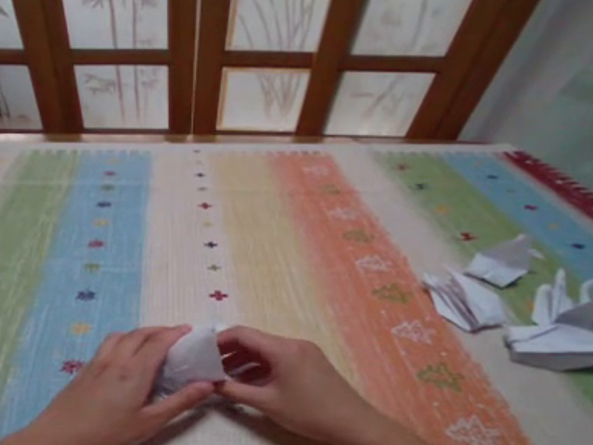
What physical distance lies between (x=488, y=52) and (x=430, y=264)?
6.597 feet

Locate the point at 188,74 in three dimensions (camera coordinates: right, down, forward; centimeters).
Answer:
(-48.9, -83.8, 224.9)

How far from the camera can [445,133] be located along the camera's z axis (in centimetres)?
264.8

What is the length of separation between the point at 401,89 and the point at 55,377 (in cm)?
240.8

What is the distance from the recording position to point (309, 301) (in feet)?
1.77

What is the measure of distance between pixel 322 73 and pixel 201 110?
550 millimetres

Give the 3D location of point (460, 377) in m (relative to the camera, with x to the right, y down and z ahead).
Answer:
(0.153, 0.195, 0.475)

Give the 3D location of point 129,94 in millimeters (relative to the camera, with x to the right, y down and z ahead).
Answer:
(-767, -764, 2251)

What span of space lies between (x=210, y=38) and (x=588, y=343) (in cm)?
213.3

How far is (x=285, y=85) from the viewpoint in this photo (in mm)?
2386

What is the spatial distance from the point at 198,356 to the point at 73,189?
0.49 m

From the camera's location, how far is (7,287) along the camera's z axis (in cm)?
47.1

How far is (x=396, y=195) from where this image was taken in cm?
81.2

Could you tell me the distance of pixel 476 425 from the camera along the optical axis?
1.390 ft

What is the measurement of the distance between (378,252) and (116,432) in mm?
450

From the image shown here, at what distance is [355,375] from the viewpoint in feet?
1.48

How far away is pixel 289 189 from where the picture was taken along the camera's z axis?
78.9 cm

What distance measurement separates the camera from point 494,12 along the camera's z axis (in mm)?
2227
